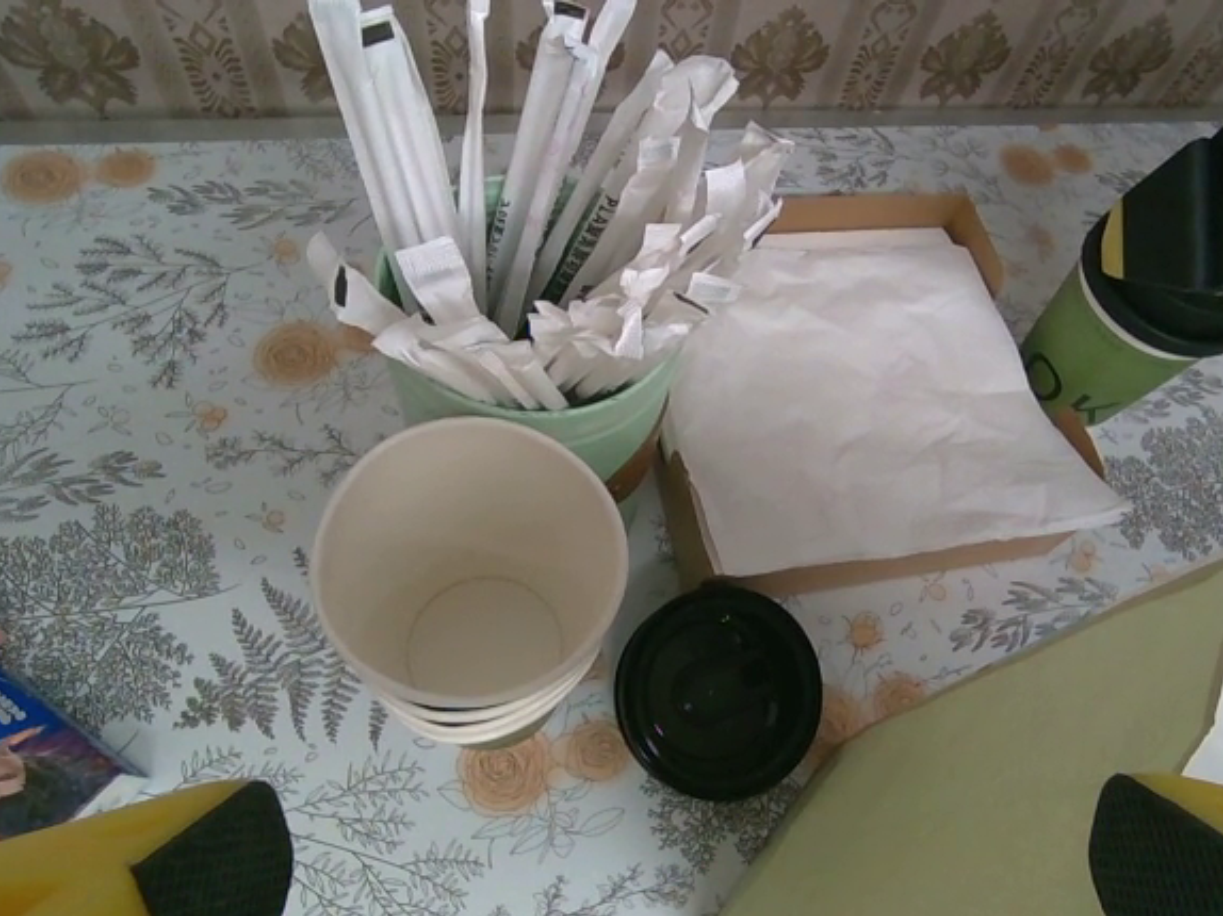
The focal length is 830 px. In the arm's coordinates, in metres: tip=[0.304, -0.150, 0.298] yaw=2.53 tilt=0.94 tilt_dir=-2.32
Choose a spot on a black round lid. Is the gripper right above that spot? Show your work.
Black round lid: pixel (716, 676)
Going straight down, the gripper lands at: (564, 906)
Offset right in the image ≈ 0.062 m
Offset up in the image ≈ 0.092 m
Image right, in the arm's axes = (cos(yaw), sin(yaw)) = (cos(2.53), sin(2.53)) = (-0.819, 0.574)
Image up, in the arm's axes = (-sin(yaw), cos(yaw)) = (-0.574, -0.819)
Move = offset right × image right + offset up × image up = 0.062 × (-0.819, 0.574) + 0.092 × (-0.574, -0.819) = (-0.104, -0.040) m
Target = tip + move = (0.304, -0.150) + (-0.104, -0.040) = (0.200, -0.190) m
Distance to move = √((-0.104)² + (-0.040)²) = 0.111 m
Lined up (within 0.02 m)? 0.111 ≥ 0.02, so no
